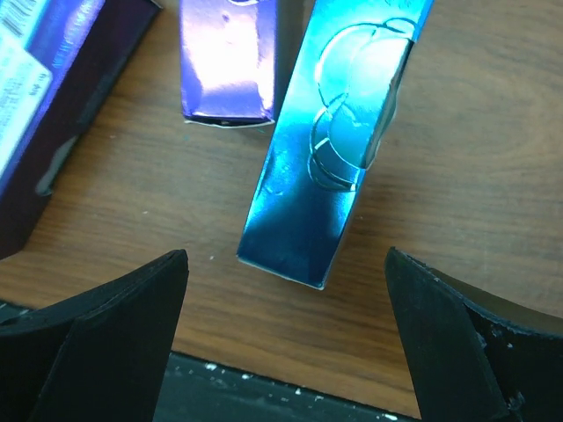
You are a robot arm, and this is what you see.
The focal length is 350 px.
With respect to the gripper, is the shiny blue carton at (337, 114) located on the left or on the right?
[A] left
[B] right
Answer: [B] right
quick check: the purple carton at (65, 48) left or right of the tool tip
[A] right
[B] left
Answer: [B] left
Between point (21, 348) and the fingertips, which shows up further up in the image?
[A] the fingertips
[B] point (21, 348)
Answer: [A] the fingertips
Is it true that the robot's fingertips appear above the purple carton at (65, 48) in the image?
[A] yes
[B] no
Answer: [B] no
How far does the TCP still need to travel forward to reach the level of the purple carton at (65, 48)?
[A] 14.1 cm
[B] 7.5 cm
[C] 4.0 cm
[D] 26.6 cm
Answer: [B] 7.5 cm
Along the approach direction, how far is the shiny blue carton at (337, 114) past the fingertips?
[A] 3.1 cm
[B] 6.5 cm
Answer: [A] 3.1 cm
